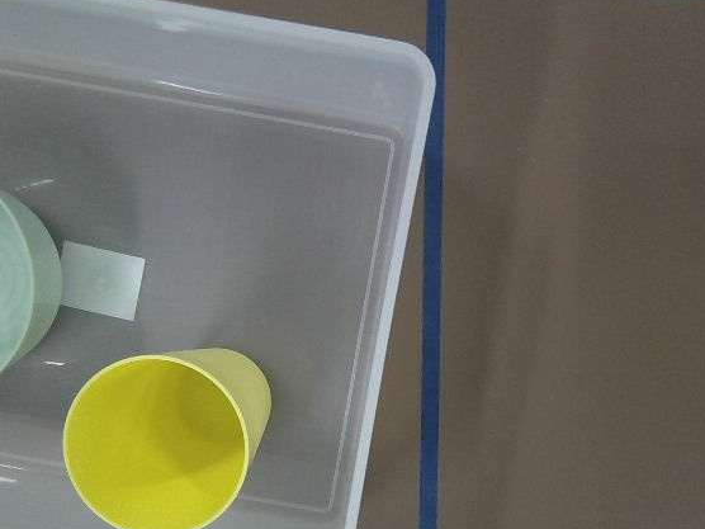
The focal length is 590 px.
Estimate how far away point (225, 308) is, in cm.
32.1
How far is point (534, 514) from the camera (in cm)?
32.7
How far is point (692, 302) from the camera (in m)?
0.318
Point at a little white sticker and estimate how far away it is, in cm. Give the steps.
Location: (103, 279)
Edge pixels: (63, 273), (139, 290)
Size in pixels = sqrt((139 - 63)^2 + (290 - 273)^2) = 78 px
Actual size ≈ 4.2 cm
Distance from the camera = focal length * actual size / size in pixels = 590 * 4.2 / 78 = 31.8 cm
